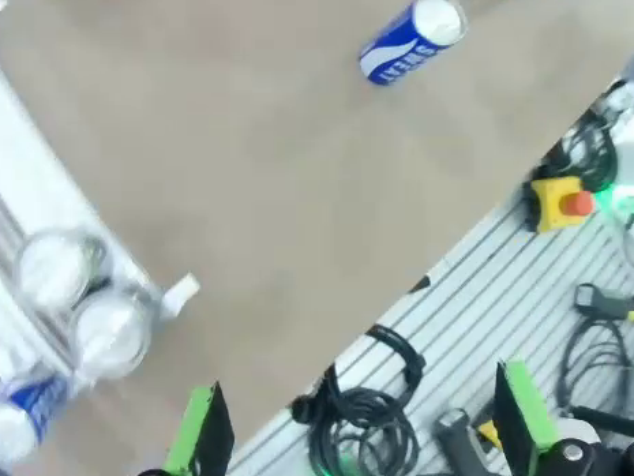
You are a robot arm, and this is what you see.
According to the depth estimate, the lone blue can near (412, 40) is 39.2 cm from the camera.
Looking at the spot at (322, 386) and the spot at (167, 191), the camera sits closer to the spot at (167, 191).
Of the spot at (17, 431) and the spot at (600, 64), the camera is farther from the spot at (600, 64).
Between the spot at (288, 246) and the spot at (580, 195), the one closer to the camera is the spot at (288, 246).
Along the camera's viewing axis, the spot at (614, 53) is 61.7 cm out.
